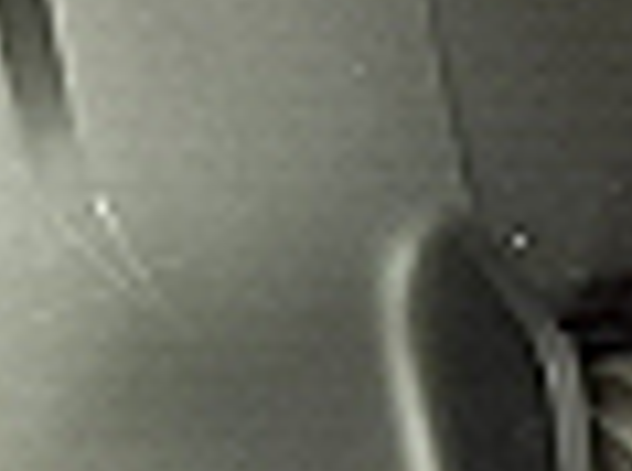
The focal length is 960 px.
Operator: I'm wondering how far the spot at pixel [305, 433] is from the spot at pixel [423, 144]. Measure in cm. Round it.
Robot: About 10 centimetres, straight-line.
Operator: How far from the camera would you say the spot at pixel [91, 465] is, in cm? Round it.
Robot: 28 centimetres or so.
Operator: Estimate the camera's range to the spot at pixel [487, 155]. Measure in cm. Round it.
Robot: Somewhere near 37 centimetres.
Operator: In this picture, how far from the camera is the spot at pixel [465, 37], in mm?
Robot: 371 millimetres, roughly.
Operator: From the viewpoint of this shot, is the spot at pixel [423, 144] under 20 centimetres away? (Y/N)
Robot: N.
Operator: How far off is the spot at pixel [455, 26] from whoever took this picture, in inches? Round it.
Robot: It's about 15 inches away.
